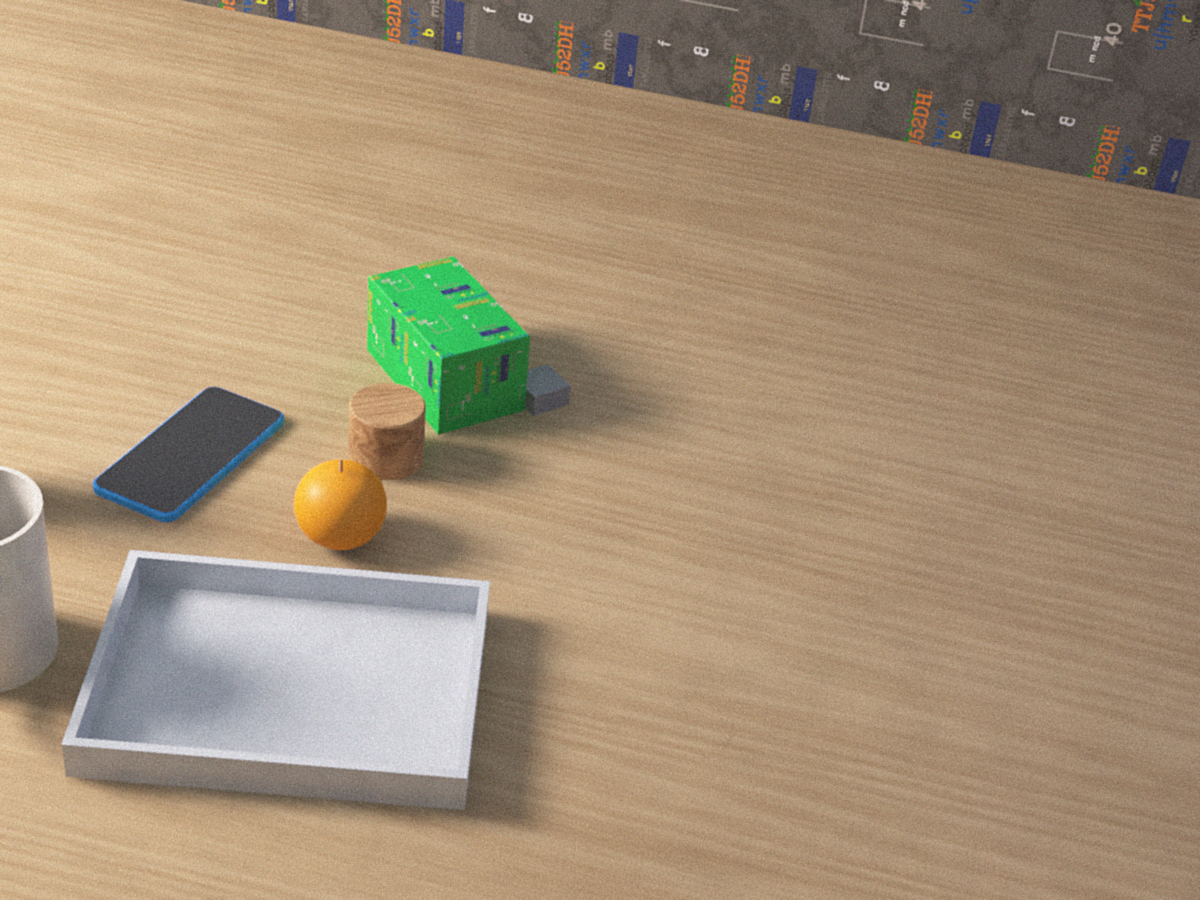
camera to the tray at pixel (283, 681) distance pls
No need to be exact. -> 117 cm
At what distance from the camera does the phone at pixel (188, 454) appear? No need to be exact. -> 133 cm
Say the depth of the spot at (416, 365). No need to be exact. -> 138 cm
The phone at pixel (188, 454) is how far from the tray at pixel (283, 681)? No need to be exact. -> 23 cm
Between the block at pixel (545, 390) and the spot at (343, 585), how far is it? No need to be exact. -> 26 cm
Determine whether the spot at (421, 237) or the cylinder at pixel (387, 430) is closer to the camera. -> The cylinder at pixel (387, 430)
